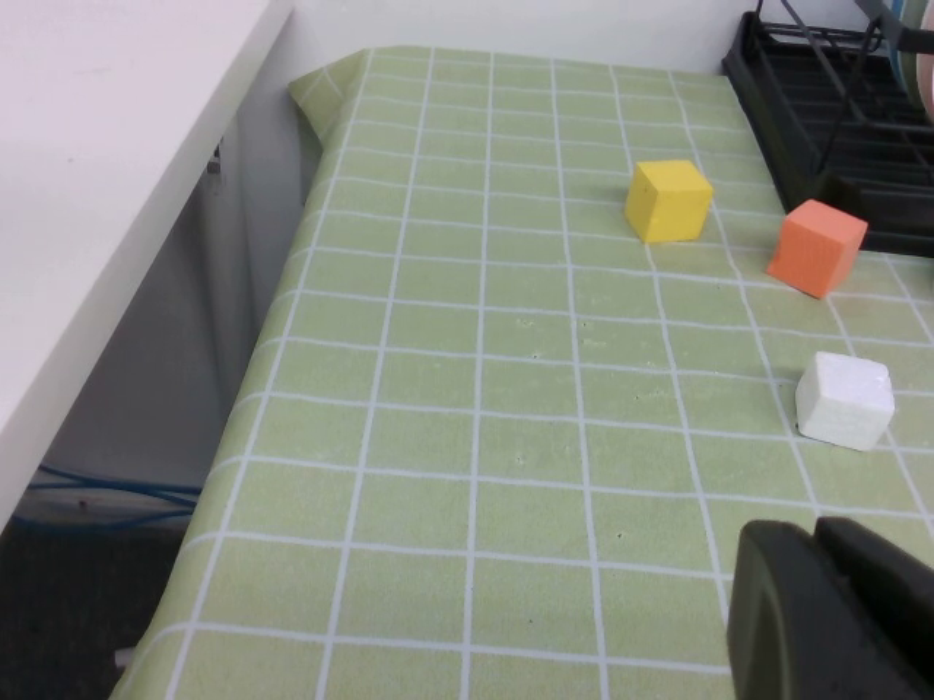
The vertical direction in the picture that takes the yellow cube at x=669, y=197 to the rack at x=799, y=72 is up.
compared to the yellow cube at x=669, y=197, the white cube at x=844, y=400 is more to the right in this shot.
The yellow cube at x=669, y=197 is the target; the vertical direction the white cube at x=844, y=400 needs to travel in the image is up.
